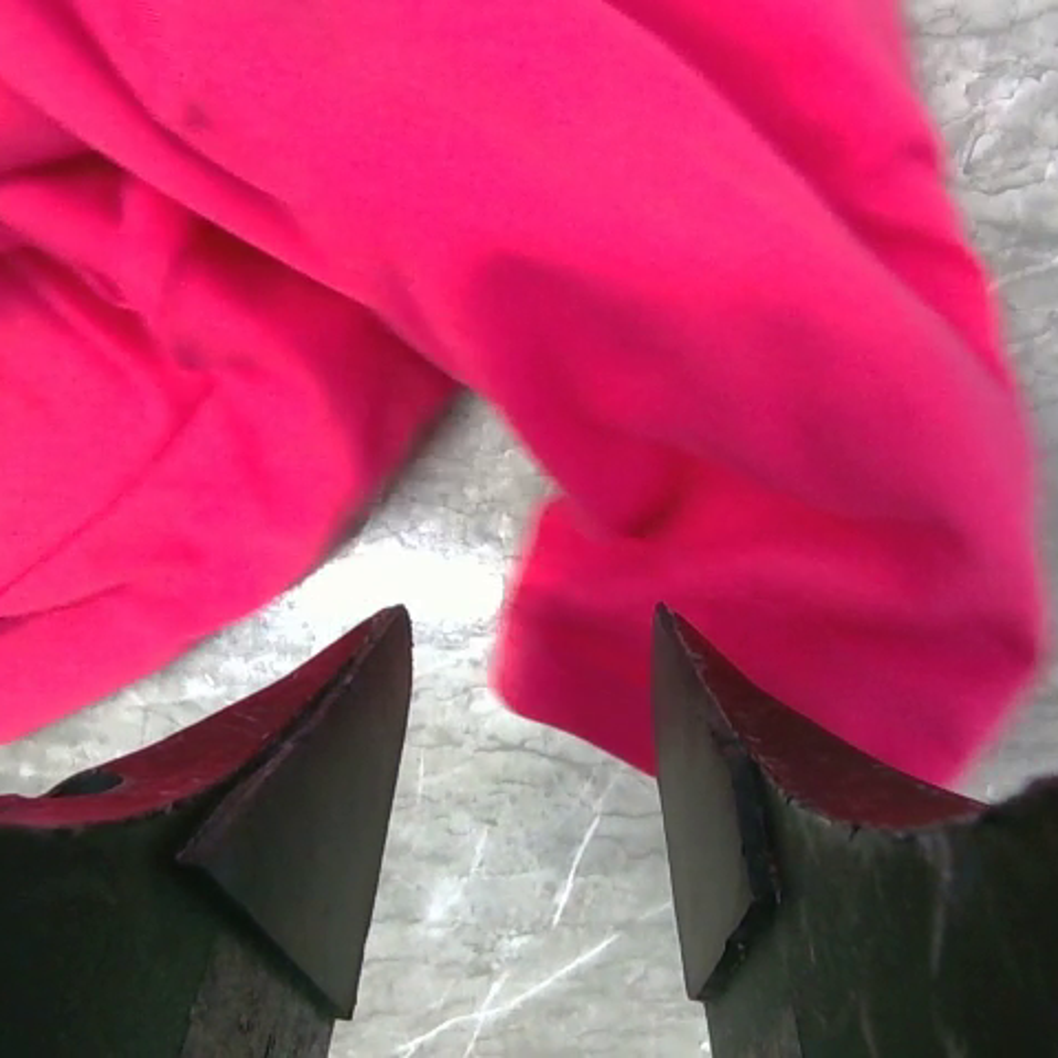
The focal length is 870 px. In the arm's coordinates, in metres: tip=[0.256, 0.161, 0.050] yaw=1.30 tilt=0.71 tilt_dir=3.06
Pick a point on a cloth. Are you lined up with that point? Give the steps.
Cloth: pixel (175, 254)
Going straight down, the gripper lands at: (559, 585)
Gap right in the image ≈ -0.067 m
Gap up in the image ≈ 0.065 m
Image right, in the arm's axes = (cos(yaw), sin(yaw)) = (cos(1.30), sin(1.30)) = (0.267, 0.964)
Image up, in the arm's axes = (-sin(yaw), cos(yaw)) = (-0.964, 0.267)
Move = gap right × image right + gap up × image up = -0.067 × (0.267, 0.964) + 0.065 × (-0.964, 0.267) = (-0.081, -0.047) m
New position = tip + move = (0.256, 0.161) + (-0.081, -0.047) = (0.175, 0.114) m
Distance to move = √((-0.081)² + (-0.047)²) = 0.094 m
Lined up (within 0.02 m)? 0.094 ≥ 0.02, so no
